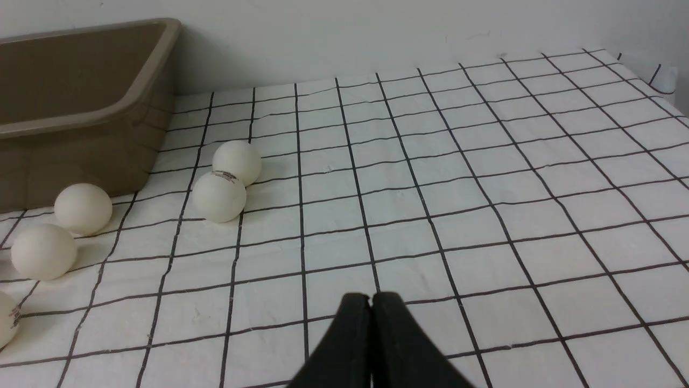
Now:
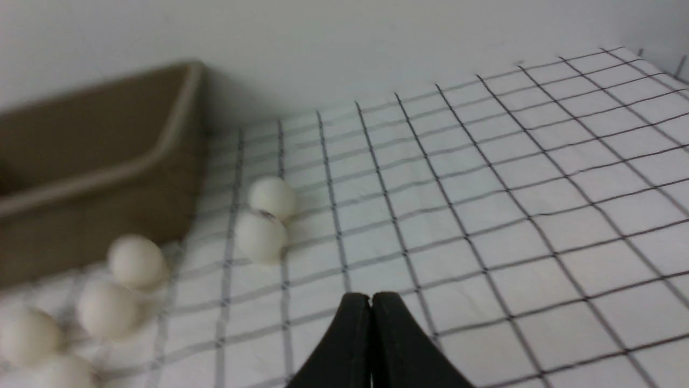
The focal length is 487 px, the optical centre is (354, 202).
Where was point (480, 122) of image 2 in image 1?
[457, 109]
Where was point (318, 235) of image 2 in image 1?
[280, 202]
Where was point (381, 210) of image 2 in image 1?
[348, 184]
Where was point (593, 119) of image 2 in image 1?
[567, 117]
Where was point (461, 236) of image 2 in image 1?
[423, 216]
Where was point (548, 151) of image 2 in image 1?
[519, 143]
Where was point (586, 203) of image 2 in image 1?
[549, 197]
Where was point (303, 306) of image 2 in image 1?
[254, 268]
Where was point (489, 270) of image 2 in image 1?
[445, 251]
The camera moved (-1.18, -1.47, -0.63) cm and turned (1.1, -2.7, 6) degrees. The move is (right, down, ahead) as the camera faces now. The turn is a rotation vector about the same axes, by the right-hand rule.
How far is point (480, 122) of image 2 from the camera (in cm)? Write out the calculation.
Match in image 1: (457, 109)
Lens distortion: small
Corrected for the turn = (457, 109) rotated by (-1.1, 2.7, -6) degrees = (471, 106)
Disparity in y = 106 - 122 = -16 px
Pixels from centre = 106 - 202 = -96 px
Depth = (focal length × move down - pixels from centre × move ahead) / disparity = (487 × (-1.47) - (-96) × (-0.63)) / (-16) = (-715.89 - 60.48) / (-16) = -776.37 / (-16) = 48.5 cm
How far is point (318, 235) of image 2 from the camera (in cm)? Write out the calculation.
Match in image 1: (280, 202)
Lens distortion: small
Corrected for the turn = (280, 202) rotated by (-1.1, 2.7, -6) degrees = (304, 218)
Disparity in y = 218 - 235 = -17 px
Pixels from centre = 218 - 202 = 16 px
Depth = (focal length × move down - pixels from centre × move ahead) / disparity = (487 × (-1.47) - 16 × (-0.63)) / (-17) = (-715.89 - (-10.08)) / (-17) = -705.81 / (-17) = 41.5 cm
